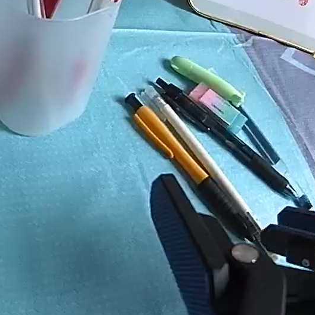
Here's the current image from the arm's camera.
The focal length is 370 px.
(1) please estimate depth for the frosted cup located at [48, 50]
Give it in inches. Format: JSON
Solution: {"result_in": 6.5}
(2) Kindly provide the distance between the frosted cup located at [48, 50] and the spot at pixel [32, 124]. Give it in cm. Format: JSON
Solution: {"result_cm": 6.2}
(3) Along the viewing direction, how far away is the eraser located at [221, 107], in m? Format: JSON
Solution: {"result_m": 0.282}
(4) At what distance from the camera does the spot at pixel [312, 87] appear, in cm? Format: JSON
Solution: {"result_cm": 36.5}
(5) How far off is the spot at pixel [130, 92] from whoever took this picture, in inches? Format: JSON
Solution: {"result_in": 10.7}
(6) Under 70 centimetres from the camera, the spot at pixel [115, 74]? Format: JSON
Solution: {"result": true}
